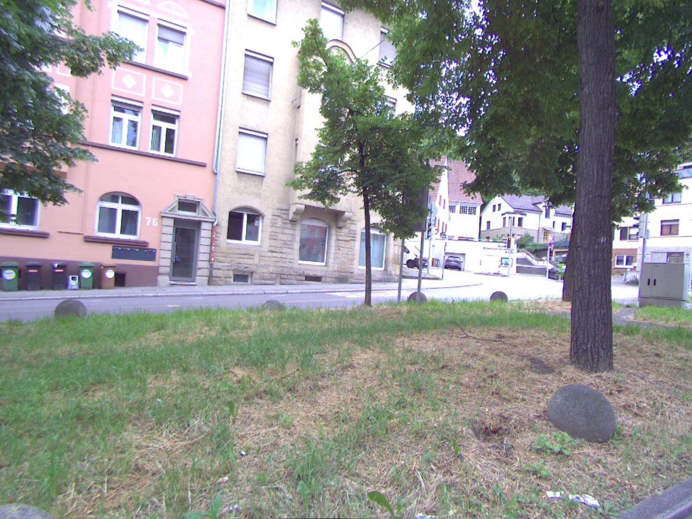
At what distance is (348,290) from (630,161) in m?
9.67

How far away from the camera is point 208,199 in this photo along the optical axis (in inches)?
683

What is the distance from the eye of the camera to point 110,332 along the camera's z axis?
5489 mm

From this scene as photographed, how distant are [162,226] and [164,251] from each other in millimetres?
942

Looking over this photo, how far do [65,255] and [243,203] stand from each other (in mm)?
6941

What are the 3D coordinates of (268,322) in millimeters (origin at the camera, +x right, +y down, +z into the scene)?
(-1261, 983, 6850)

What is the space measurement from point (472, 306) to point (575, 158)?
197 inches

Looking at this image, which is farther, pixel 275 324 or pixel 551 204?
pixel 551 204

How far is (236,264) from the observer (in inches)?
709

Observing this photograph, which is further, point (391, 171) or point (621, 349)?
point (391, 171)

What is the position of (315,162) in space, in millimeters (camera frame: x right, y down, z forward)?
(-616, -1844, 8408)

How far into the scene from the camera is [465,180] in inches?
276

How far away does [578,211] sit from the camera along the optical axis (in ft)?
16.6

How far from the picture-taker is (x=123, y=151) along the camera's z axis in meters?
15.7

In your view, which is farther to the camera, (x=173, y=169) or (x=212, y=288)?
(x=173, y=169)

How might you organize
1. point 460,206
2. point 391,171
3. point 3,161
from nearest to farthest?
point 3,161 < point 391,171 < point 460,206

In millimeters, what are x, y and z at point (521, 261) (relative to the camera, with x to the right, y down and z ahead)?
(20202, 259, 49759)

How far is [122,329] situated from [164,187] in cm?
1209

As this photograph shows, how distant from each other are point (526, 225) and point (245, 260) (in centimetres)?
6406

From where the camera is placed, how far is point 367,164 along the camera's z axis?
27.9ft

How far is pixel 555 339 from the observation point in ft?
20.3

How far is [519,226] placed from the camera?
7124cm

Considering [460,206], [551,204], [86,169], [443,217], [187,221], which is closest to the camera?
[551,204]
